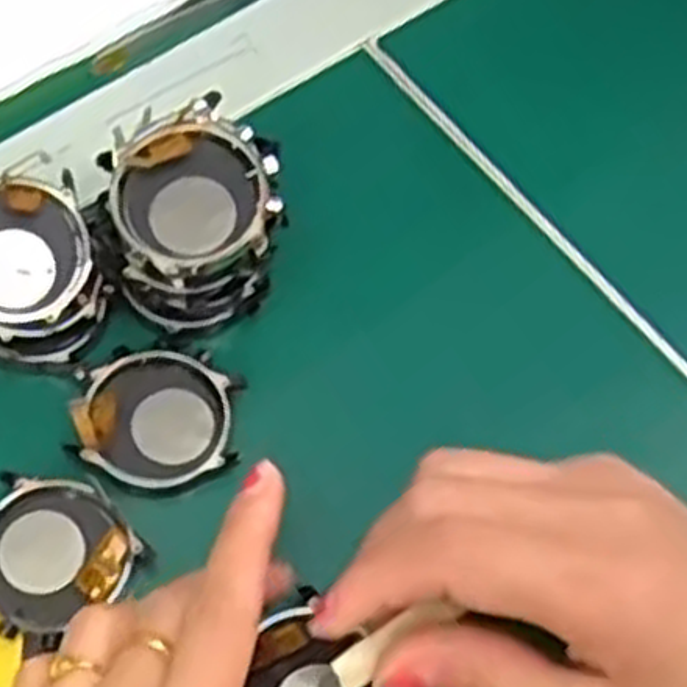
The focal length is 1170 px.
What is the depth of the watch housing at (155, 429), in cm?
35.0
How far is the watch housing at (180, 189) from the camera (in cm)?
33.9
